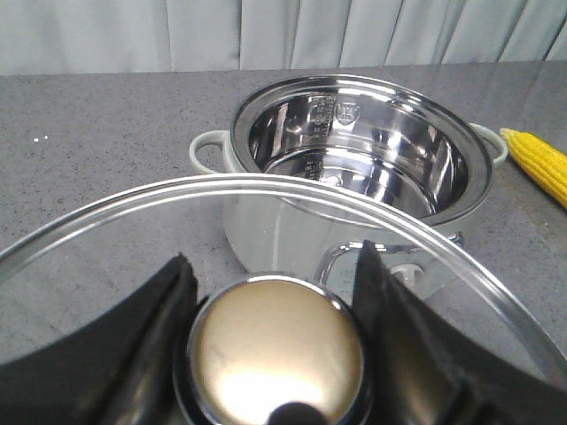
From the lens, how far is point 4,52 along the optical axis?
643 mm

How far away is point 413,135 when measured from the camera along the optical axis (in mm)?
463

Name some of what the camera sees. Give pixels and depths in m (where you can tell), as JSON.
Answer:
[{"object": "pot", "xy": [354, 159], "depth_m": 0.494}, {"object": "glass lid", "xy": [267, 181]}]

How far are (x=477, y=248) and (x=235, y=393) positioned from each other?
1.523ft

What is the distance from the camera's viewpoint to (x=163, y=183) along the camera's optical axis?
0.624 feet

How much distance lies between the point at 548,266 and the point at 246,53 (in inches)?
21.48

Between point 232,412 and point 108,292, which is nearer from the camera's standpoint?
point 232,412

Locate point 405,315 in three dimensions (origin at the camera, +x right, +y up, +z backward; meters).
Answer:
(0.025, -0.026, -0.091)

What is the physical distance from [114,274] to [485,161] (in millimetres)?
353

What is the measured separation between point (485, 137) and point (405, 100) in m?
0.089

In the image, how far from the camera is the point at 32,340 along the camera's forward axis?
1.165 ft

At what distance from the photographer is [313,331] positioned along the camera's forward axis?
0.097 meters

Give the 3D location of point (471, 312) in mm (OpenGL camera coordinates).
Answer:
(176, -113, -411)

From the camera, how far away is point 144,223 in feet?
1.528

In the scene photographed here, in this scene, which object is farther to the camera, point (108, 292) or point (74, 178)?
point (74, 178)

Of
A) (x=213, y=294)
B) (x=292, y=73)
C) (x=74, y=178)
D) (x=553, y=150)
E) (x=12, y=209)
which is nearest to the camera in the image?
(x=213, y=294)

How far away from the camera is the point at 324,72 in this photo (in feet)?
2.624

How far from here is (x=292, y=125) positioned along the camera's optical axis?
466mm
